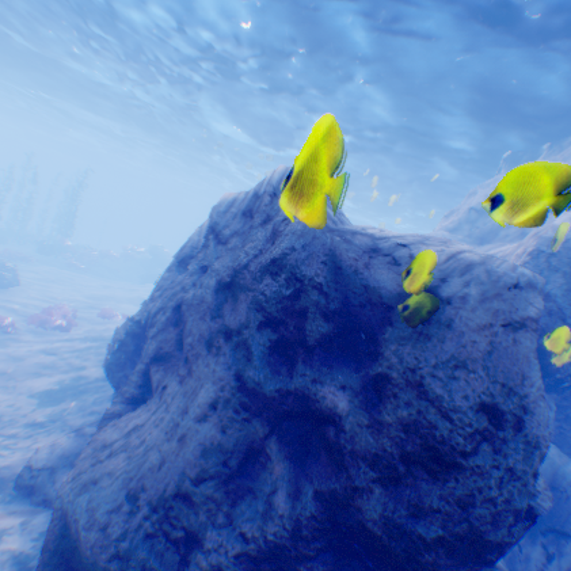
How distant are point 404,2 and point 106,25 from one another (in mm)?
13452

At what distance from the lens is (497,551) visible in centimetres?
444

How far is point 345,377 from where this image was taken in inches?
210

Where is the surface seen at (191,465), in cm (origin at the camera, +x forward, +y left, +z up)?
(542, 110, -215)

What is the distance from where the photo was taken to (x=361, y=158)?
79.8 ft

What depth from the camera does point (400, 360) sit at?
480 centimetres

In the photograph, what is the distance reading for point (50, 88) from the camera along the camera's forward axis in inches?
1308

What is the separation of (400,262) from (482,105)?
1152cm

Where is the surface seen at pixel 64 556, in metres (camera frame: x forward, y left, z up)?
(5.58, 2.62, -3.24)

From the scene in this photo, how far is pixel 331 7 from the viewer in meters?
11.6

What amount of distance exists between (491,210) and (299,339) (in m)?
3.33

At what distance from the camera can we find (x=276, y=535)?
16.7 feet

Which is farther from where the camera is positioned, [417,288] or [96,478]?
[96,478]

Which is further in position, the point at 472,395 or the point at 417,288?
the point at 472,395

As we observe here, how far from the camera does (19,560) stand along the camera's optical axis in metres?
6.73

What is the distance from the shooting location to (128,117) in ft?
112

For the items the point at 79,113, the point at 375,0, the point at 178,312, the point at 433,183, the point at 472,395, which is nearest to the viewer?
the point at 472,395

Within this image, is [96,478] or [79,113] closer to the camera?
[96,478]

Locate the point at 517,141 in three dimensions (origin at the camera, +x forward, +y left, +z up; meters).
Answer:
(15.70, -8.87, 5.50)

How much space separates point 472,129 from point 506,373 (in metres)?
14.3

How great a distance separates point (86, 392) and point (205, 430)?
7.66 meters

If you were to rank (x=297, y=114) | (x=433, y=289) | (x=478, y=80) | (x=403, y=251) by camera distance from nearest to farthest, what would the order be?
(x=433, y=289) < (x=403, y=251) < (x=478, y=80) < (x=297, y=114)

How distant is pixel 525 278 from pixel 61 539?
642 centimetres
